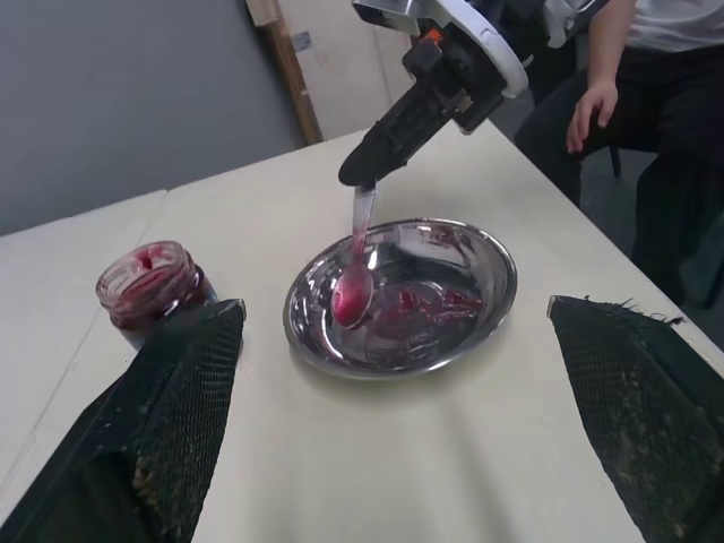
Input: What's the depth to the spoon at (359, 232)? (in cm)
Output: Roughly 28.7 centimetres.
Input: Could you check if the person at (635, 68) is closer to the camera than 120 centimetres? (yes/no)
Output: yes
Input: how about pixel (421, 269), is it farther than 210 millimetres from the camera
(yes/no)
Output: yes
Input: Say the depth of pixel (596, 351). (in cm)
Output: Maybe 8.3 centimetres.
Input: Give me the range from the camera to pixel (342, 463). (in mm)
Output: It's 214 millimetres away.
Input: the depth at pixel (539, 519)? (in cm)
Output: I'd say 17.4 centimetres.
